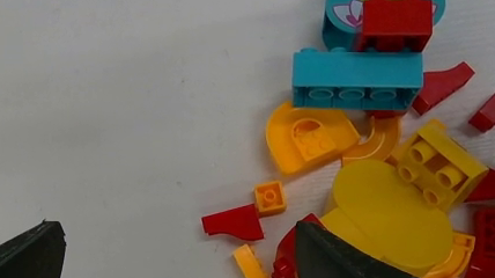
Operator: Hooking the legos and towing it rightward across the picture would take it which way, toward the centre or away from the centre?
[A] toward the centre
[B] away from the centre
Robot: [B]
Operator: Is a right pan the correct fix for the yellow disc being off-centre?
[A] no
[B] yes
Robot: [B]
